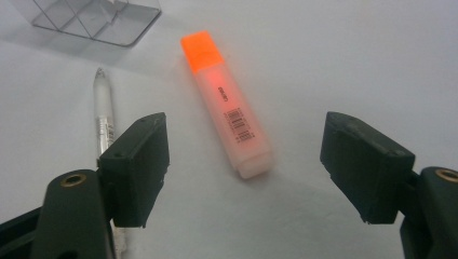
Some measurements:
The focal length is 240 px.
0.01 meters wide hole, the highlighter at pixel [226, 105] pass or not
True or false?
False
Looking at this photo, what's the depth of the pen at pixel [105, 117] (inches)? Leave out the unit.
6.4
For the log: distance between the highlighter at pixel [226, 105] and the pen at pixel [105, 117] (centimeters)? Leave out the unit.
8.5
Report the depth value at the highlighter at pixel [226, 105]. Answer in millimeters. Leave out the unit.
147
